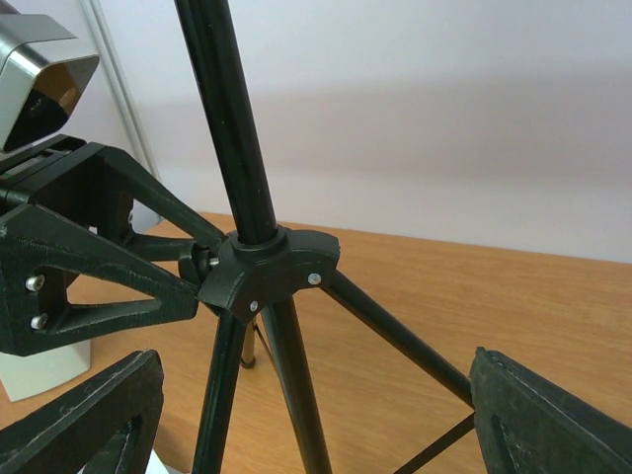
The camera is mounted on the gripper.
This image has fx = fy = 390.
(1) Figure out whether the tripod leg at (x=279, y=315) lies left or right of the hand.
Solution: left
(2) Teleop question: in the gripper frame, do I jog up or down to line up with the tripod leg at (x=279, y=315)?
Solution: down
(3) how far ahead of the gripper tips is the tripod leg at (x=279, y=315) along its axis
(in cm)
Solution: 8.2
